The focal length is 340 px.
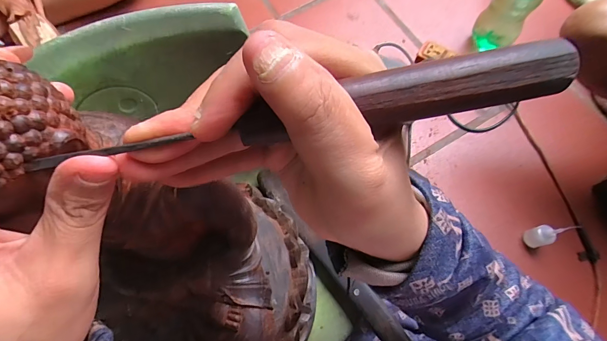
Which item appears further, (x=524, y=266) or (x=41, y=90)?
(x=524, y=266)

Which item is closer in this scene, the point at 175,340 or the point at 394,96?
the point at 394,96

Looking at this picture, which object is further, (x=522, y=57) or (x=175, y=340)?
(x=175, y=340)

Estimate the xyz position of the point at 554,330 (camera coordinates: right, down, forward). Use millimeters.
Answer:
(171, 108, 233)

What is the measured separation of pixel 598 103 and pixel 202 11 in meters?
0.812

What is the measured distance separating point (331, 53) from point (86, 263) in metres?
0.119

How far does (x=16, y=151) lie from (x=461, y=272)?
0.689 feet

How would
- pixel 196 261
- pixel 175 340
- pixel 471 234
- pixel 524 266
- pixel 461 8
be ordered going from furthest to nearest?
pixel 461 8 → pixel 524 266 → pixel 175 340 → pixel 196 261 → pixel 471 234

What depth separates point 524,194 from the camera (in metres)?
0.684

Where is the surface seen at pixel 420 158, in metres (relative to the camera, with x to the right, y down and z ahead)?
(0.253, -0.026, 0.742)

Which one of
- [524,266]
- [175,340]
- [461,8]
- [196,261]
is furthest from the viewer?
[461,8]

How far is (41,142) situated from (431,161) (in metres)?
0.721

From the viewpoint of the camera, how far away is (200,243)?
24.5 centimetres

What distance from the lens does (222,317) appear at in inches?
10.07

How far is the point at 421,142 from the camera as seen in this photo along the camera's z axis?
0.752 meters

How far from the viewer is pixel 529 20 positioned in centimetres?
94.4

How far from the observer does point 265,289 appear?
273 mm

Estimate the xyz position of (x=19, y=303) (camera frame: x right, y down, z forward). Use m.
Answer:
(-0.100, 0.047, 0.122)

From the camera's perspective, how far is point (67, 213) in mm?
122

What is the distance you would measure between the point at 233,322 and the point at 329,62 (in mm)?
212

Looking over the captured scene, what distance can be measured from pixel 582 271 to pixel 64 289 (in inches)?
32.69

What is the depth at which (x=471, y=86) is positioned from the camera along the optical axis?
114 mm

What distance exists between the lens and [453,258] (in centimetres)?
17.0
